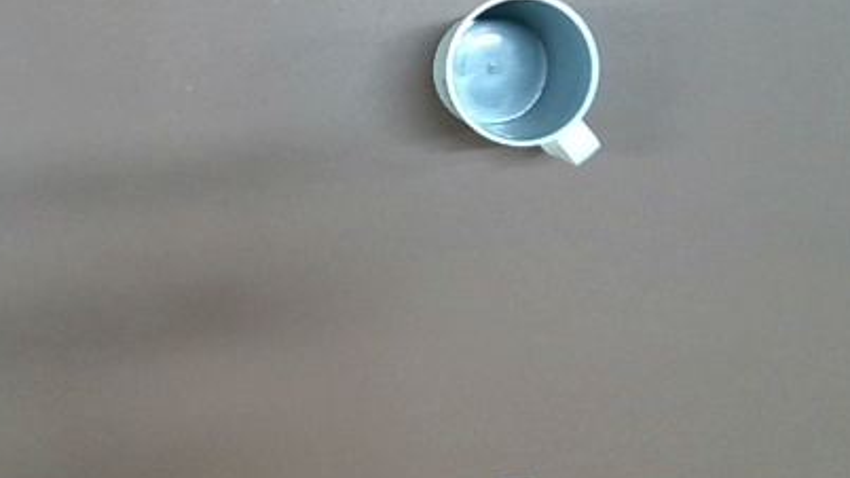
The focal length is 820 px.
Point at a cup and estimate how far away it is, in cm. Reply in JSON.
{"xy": [519, 62], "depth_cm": 53.0}
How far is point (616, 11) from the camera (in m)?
0.523
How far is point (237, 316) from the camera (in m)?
0.568
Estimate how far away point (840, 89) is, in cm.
52.5
